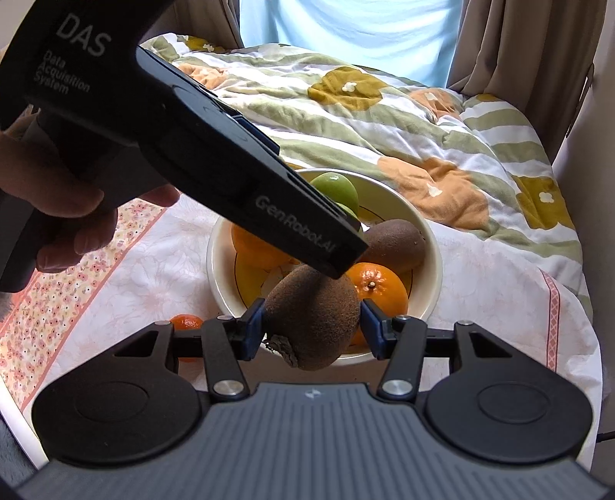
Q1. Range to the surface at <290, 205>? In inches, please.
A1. 3.4 inches

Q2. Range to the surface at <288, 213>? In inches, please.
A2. 3.4 inches

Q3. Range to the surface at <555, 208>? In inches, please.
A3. 21.8 inches

